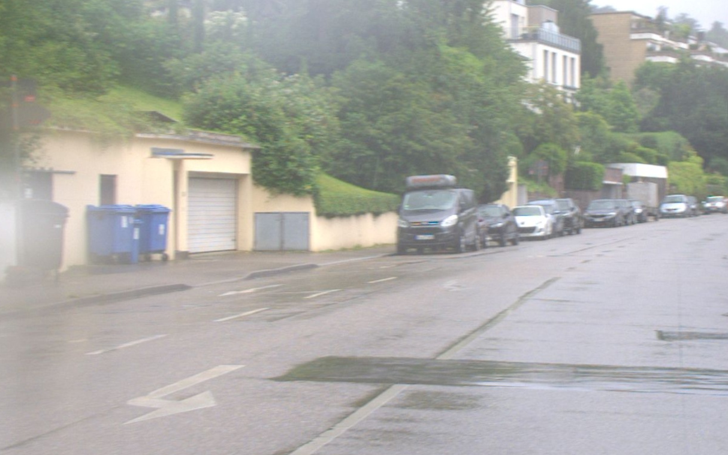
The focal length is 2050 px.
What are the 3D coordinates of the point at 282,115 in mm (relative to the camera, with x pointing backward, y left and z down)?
(-58858, 2344, -3192)

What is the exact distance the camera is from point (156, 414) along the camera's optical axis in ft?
45.5

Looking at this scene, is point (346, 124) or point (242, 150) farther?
point (346, 124)

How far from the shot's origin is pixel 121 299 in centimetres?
3319

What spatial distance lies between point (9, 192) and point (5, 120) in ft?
3.89

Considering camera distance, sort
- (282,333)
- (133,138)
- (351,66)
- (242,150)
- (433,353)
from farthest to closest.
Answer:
(351,66)
(242,150)
(133,138)
(282,333)
(433,353)

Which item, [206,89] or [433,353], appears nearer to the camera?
[433,353]

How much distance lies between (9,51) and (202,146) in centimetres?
1902

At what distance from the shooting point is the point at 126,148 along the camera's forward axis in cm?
4721

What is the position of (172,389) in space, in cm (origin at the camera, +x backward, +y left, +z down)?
(-1577, 148, 124)

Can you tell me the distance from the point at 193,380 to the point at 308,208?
42.4 m

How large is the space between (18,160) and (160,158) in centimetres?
1432

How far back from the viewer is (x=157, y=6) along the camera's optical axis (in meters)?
75.4

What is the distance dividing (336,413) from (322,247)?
44731 mm

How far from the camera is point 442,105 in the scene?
241ft

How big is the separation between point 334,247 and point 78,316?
31852 millimetres

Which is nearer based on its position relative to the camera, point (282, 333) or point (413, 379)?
point (413, 379)

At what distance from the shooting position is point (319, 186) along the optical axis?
58784mm

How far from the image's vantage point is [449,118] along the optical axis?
73.2 meters

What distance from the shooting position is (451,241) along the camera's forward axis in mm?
59966

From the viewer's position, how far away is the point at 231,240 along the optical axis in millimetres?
56238

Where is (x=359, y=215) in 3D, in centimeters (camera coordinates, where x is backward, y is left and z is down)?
(-6315, 12, -37)

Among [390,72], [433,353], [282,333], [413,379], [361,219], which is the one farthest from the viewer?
[390,72]
